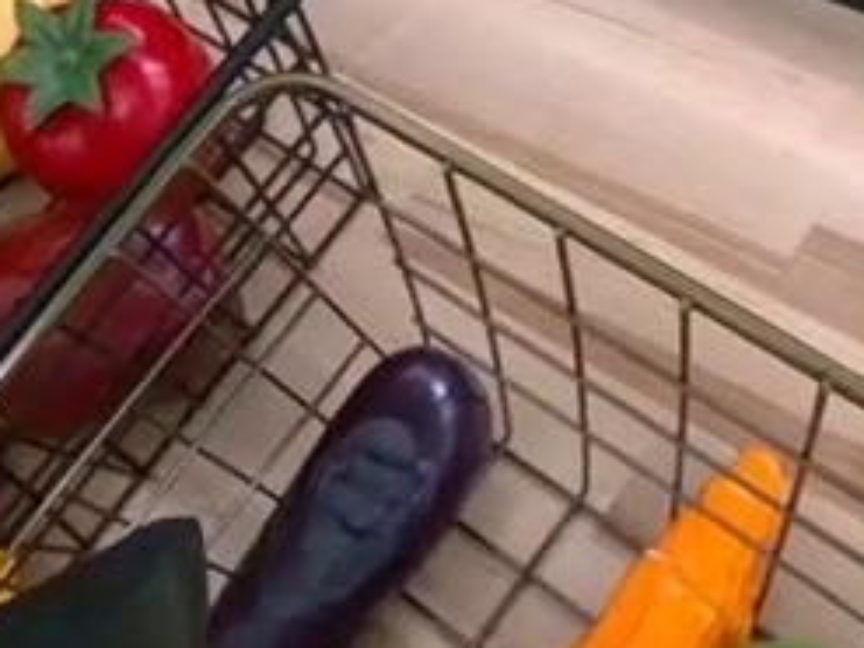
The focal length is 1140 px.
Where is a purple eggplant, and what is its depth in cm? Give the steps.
Pixel: (372, 516)
Edges: (268, 521), (382, 597)
Size in pixels = √((382 - 268)² + (597 - 521)²) = 137 px
Real size ≈ 3.7 cm
Distance = focal length × real size / size in pixels = 1140 × 3.7 / 137 = 30.8 cm
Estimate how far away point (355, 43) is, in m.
0.41
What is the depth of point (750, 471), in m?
0.30
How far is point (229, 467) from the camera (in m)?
0.35
